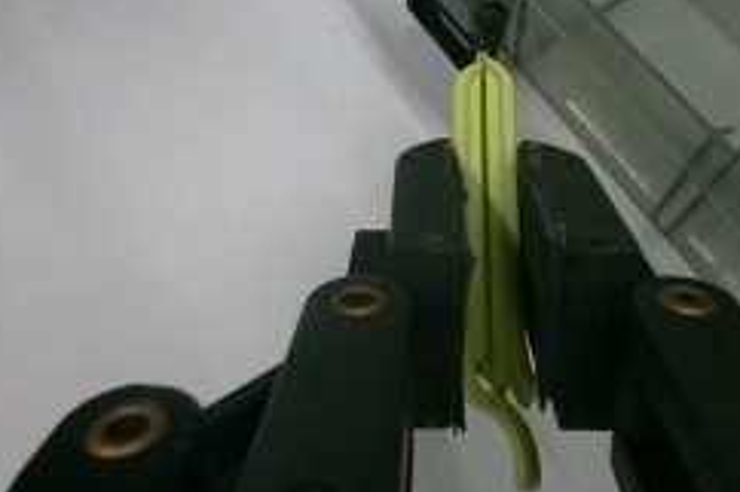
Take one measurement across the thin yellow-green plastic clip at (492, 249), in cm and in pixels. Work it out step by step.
Physical size ≈ 5.0 cm
Opposite edges: (483, 53), (502, 428)
Apparent size = √((502 - 483)² + (428 - 53)²) = 375 px
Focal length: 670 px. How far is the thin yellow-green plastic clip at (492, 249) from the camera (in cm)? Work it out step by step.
Depth = focal length · physical size / apparent size = 670 · 5.0 / 375 = 8.9 cm
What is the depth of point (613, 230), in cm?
7.4
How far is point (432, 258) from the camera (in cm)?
7.2
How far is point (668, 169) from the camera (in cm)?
11.2
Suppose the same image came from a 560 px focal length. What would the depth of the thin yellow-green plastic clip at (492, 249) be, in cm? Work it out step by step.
Depth = focal length · physical size / apparent size = 560 · 5.0 / 375 = 7.5 cm
